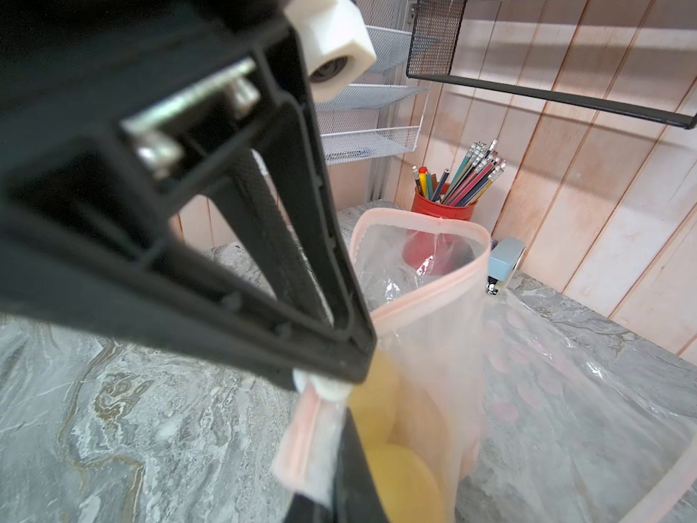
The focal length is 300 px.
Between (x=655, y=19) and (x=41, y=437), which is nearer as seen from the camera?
(x=41, y=437)

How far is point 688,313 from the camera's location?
0.415m

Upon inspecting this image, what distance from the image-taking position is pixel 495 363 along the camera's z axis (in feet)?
1.234

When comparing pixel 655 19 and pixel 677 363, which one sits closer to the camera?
pixel 655 19

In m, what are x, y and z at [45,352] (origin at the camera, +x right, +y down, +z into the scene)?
(-0.335, 0.093, 0.321)

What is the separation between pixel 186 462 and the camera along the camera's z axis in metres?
0.256

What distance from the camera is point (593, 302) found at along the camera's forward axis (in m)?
0.489

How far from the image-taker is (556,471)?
287mm

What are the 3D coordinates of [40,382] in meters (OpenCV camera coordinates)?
(-0.312, 0.114, 0.294)

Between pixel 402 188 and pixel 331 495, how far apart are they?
2.319 feet

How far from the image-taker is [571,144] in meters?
0.466

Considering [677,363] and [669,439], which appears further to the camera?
[677,363]

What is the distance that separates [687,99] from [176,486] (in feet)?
2.142

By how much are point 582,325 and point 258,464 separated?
1.516ft

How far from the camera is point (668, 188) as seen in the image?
402mm

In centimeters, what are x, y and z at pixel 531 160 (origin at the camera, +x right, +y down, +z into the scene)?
(30.3, -15.8, 51.0)

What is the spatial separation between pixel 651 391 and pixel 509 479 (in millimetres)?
236

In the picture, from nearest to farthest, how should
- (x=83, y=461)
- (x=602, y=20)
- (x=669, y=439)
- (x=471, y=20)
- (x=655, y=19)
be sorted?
1. (x=83, y=461)
2. (x=669, y=439)
3. (x=655, y=19)
4. (x=602, y=20)
5. (x=471, y=20)

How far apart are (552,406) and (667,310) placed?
0.245 meters

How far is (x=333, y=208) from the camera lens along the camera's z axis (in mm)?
81

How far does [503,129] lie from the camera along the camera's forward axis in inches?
20.88

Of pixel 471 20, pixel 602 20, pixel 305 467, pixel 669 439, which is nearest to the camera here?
pixel 305 467

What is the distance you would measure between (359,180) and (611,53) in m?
0.444
